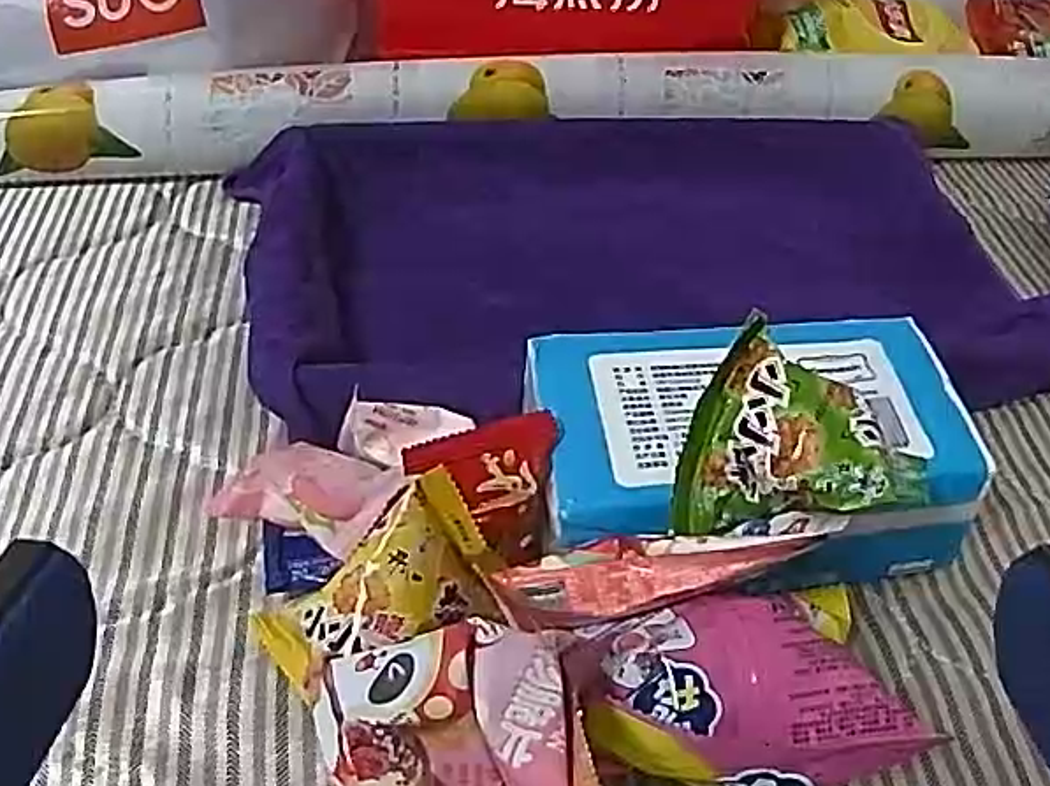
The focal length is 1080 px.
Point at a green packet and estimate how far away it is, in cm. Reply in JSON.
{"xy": [787, 438], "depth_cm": 30.9}
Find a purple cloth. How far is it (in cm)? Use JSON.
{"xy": [619, 254], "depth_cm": 54.5}
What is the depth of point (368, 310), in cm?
49.5
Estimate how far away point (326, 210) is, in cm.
52.5
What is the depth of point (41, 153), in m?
0.550
